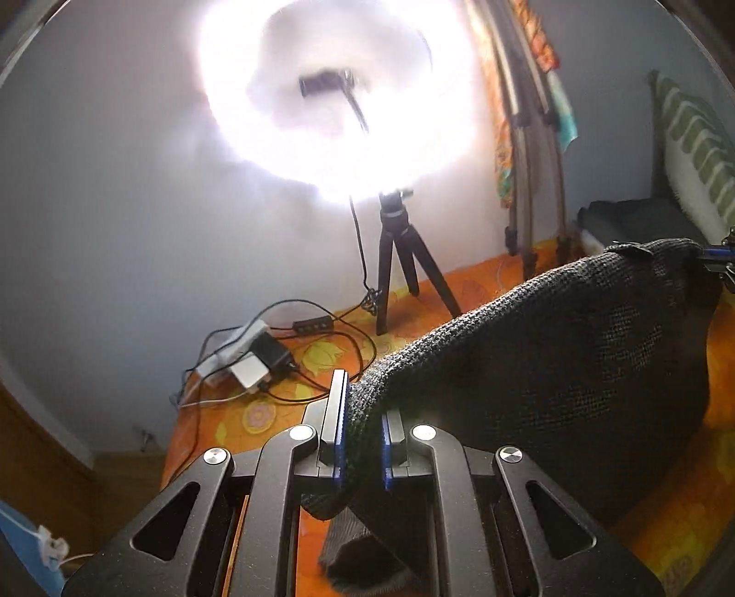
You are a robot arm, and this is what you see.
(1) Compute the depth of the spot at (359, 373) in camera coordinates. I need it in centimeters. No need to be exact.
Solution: Roughly 37 cm.
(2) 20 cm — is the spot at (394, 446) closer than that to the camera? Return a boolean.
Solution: True
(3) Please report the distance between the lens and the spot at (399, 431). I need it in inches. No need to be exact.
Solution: Roughly 3 in.
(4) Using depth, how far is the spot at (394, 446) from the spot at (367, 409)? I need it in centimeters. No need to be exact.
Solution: Roughly 2 cm.
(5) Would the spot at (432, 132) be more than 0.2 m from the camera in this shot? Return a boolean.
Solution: True
